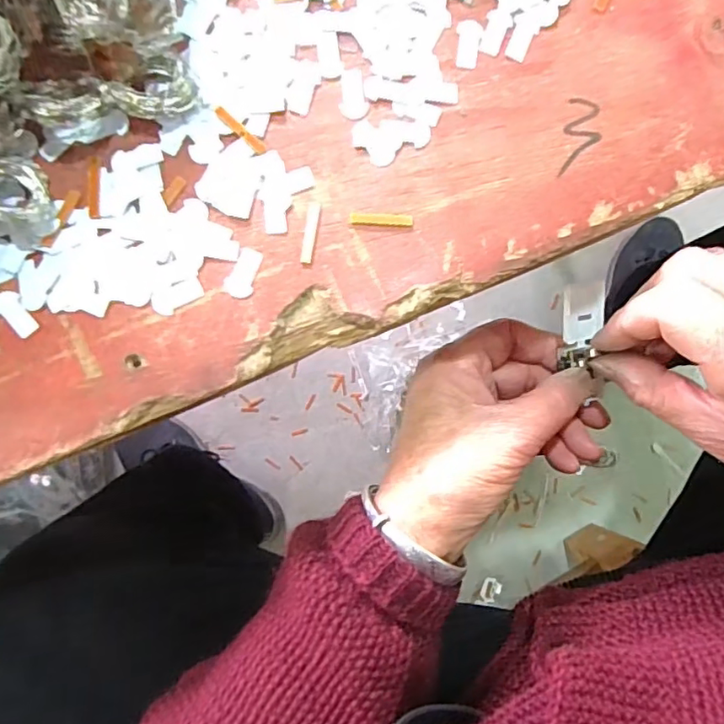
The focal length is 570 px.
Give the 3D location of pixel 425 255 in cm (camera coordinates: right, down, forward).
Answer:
(2.4, -3.7, 20.6)

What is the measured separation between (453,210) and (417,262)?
0.075 ft

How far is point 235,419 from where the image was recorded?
742 mm

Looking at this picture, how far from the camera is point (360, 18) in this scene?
218 mm

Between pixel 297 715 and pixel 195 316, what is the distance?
152mm

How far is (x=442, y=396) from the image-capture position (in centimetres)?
23.6

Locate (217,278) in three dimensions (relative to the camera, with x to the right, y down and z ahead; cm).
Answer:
(-5.0, -2.8, 20.7)

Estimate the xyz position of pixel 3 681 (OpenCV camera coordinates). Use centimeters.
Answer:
(-16.4, 14.8, 26.2)

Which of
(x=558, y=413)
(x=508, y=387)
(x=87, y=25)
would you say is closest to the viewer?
(x=87, y=25)

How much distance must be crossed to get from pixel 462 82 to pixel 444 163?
0.031 meters

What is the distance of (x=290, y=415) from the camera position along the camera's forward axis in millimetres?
744

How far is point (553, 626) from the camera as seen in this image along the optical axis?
249 mm

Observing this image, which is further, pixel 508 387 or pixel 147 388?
pixel 508 387

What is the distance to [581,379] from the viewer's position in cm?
24.4

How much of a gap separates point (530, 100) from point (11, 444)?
0.220 m

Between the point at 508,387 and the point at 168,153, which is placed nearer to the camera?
the point at 168,153

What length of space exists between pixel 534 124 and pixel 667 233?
62.6 centimetres

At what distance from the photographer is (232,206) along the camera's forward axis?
8.28 inches

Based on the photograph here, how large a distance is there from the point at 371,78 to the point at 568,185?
81mm

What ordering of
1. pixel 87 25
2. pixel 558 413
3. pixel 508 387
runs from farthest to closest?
pixel 508 387
pixel 558 413
pixel 87 25

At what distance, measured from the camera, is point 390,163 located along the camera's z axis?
0.692ft

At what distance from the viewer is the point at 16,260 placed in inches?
8.23

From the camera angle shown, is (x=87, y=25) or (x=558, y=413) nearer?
(x=87, y=25)
